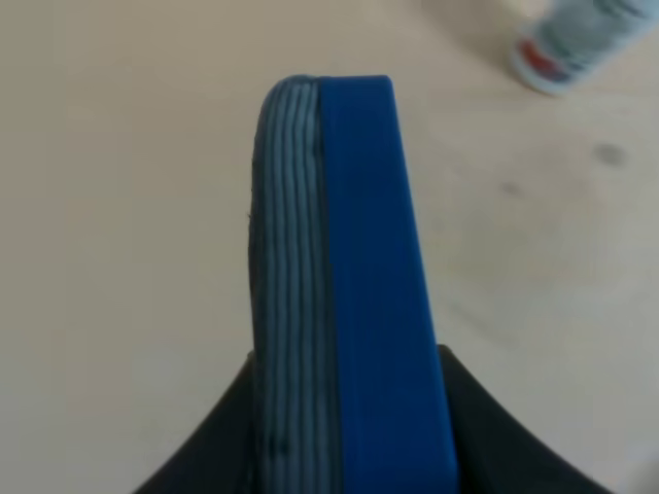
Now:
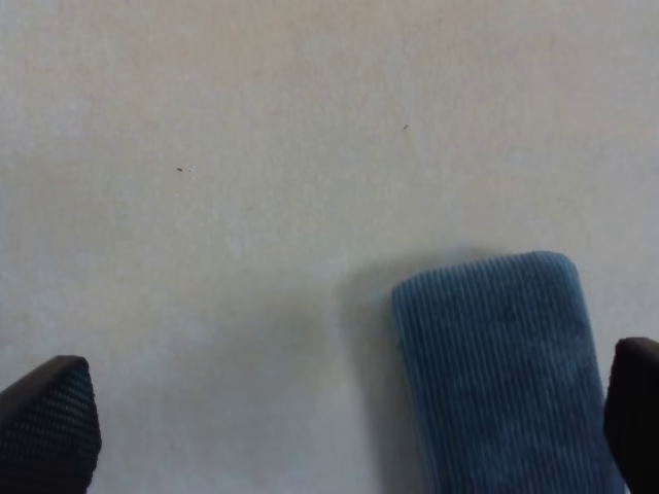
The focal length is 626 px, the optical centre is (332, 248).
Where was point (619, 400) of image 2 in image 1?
on the gripper
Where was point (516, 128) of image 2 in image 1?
[196, 193]
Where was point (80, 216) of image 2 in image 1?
out of view
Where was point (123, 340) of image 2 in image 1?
out of view
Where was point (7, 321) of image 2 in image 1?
out of view
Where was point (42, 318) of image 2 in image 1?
out of view
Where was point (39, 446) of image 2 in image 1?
on the gripper
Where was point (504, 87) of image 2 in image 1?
[192, 168]
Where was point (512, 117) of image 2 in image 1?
[194, 186]
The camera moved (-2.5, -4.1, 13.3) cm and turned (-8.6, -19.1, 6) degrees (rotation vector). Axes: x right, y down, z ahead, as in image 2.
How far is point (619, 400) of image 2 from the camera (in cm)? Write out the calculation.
In image 1: it moves with the camera, so can't triangulate
Depth ≈ 11.5 cm
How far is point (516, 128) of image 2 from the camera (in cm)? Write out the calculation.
In image 1: (196, 193)
Lens distortion: small
Corrected for the turn = (196, 193) rotated by (8.6, 19.1, -6) degrees = (396, 101)
Disparity in x = 396 − 516 = -120 px
Pixels from centre = 396 − 332 = 64 px
Depth = (focal length × move right − pixels from centre × move ahead) / disparity = (626 × (-2.5) − 64 × 13.3) / (-120) = (-1565 − 851.2) / (-120) = -2416.2 / (-120) = 20.1 cm
